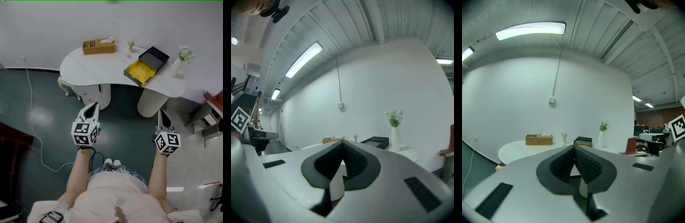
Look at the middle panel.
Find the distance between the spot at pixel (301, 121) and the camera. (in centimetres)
approximately 177.2 cm
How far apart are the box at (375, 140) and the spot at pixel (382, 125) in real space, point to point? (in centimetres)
approximately 25.7 cm
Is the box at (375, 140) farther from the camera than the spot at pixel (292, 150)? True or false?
false
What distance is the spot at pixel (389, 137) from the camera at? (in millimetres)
approximately 716 mm
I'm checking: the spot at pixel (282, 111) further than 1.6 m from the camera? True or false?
true
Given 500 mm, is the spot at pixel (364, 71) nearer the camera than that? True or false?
false
